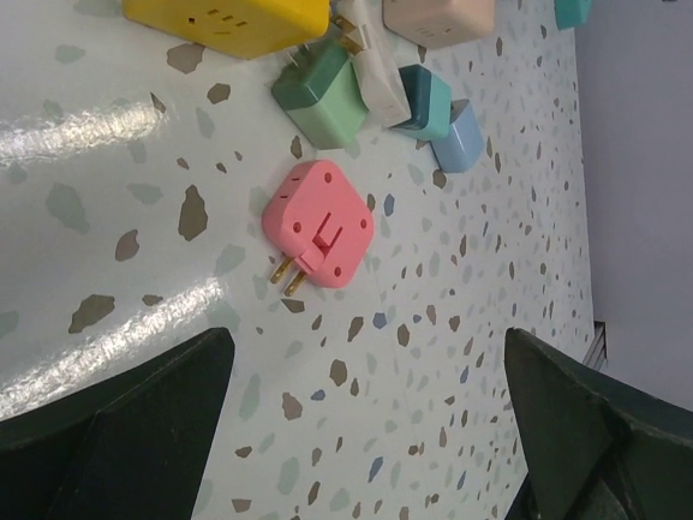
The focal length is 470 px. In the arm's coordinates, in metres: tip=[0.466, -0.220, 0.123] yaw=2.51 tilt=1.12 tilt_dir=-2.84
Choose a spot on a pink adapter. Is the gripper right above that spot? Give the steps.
Pink adapter: pixel (318, 223)
Going straight down, the gripper lands at: (190, 306)
Error right in the image ≈ 0.065 m
Error up in the image ≈ 0.039 m
Image right, in the arm's axes = (cos(yaw), sin(yaw)) = (cos(2.51), sin(2.51)) = (-0.807, 0.590)
Image up, in the arm's axes = (-sin(yaw), cos(yaw)) = (-0.590, -0.807)
Move = error right × image right + error up × image up = 0.065 × (-0.807, 0.590) + 0.039 × (-0.590, -0.807) = (-0.075, 0.007) m
Target = tip + move = (0.466, -0.220) + (-0.075, 0.007) = (0.391, -0.213) m
Distance to move = √((-0.075)² + 0.007²) = 0.075 m
Lined up (within 0.02 m)? 0.075 ≥ 0.02, so no
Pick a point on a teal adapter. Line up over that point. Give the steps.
Teal adapter: pixel (423, 101)
Going straight down, the gripper lands at: (190, 306)
Error right in the image ≈ 0.149 m
Error up in the image ≈ 0.124 m
Image right, in the arm's axes = (cos(yaw), sin(yaw)) = (cos(2.51), sin(2.51)) = (-0.807, 0.590)
Image up, in the arm's axes = (-sin(yaw), cos(yaw)) = (-0.590, -0.807)
Move = error right × image right + error up × image up = 0.149 × (-0.807, 0.590) + 0.124 × (-0.590, -0.807) = (-0.193, -0.012) m
Target = tip + move = (0.466, -0.220) + (-0.193, -0.012) = (0.273, -0.232) m
Distance to move = √((-0.193)² + (-0.012)²) = 0.193 m
Lined up before moving (within 0.02 m)? 0.193 ≥ 0.02, so no
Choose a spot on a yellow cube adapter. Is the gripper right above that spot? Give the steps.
Yellow cube adapter: pixel (228, 9)
Going straight down, the gripper lands at: (190, 306)
Error right in the image ≈ -0.009 m, after correcting for the viewing angle (in raw pixels, the point is right of the landing spot)
Error up in the image ≈ 0.117 m
Image right, in the arm's axes = (cos(yaw), sin(yaw)) = (cos(2.51), sin(2.51)) = (-0.807, 0.590)
Image up, in the arm's axes = (-sin(yaw), cos(yaw)) = (-0.590, -0.807)
Move = error right × image right + error up × image up = -0.009 × (-0.807, 0.590) + 0.117 × (-0.590, -0.807) = (-0.062, -0.100) m
Target = tip + move = (0.466, -0.220) + (-0.062, -0.100) = (0.404, -0.320) m
Distance to move = √((-0.062)² + (-0.100)²) = 0.118 m
Lined up (within 0.02 m)? 0.118 ≥ 0.02, so no
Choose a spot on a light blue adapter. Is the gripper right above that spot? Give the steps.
Light blue adapter: pixel (458, 137)
Going straight down, the gripper lands at: (190, 306)
Error right in the image ≈ 0.197 m
Error up in the image ≈ 0.110 m
Image right, in the arm's axes = (cos(yaw), sin(yaw)) = (cos(2.51), sin(2.51)) = (-0.807, 0.590)
Image up, in the arm's axes = (-sin(yaw), cos(yaw)) = (-0.590, -0.807)
Move = error right × image right + error up × image up = 0.197 × (-0.807, 0.590) + 0.110 × (-0.590, -0.807) = (-0.224, 0.027) m
Target = tip + move = (0.466, -0.220) + (-0.224, 0.027) = (0.242, -0.193) m
Distance to move = √((-0.224)² + 0.027²) = 0.226 m
Lined up (within 0.02 m)? 0.226 ≥ 0.02, so no
